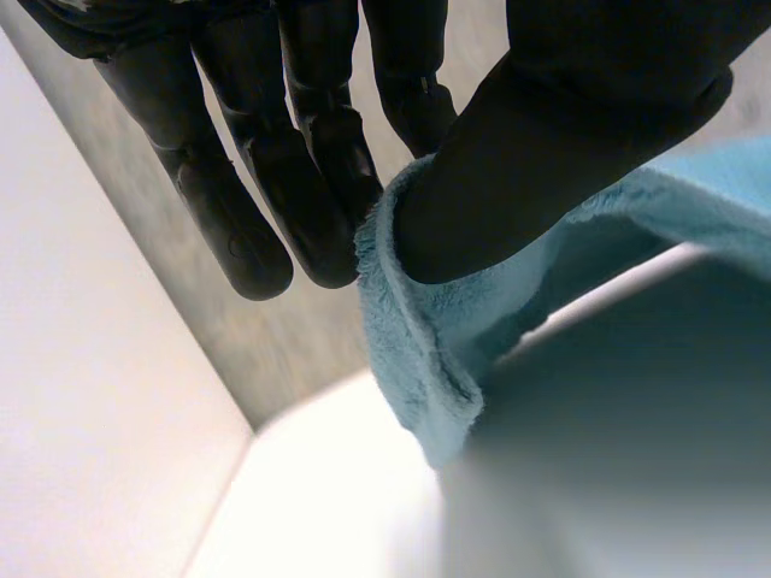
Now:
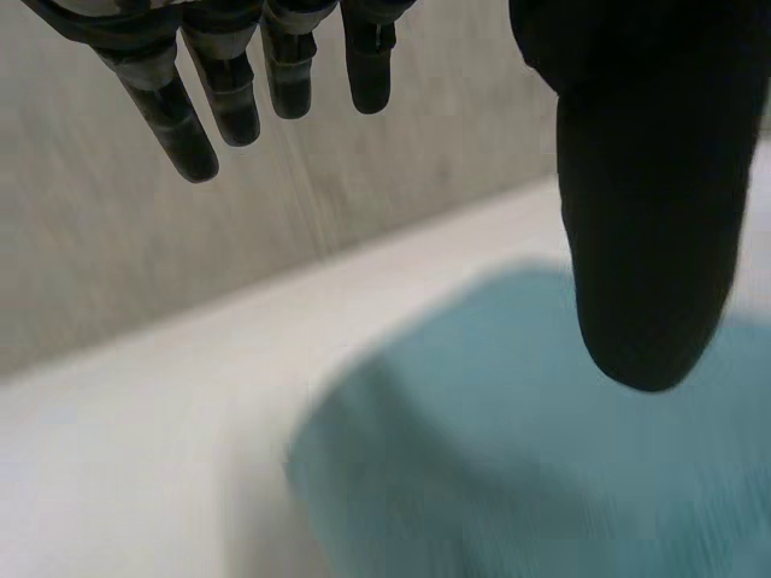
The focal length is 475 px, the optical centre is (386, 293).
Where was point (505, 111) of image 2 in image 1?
out of view
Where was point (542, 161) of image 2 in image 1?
out of view
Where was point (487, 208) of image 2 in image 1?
out of view
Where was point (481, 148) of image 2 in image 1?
out of view
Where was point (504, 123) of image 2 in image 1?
out of view
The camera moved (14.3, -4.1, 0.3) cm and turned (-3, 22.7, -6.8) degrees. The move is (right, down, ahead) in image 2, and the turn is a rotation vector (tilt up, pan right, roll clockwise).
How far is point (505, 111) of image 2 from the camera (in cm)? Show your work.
Same point in image 1: out of view, so can't triangulate
Depth by eye ≈ 74.1 cm
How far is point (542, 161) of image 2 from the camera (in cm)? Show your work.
Same point in image 1: out of view, so can't triangulate
Depth by eye ≈ 79.3 cm
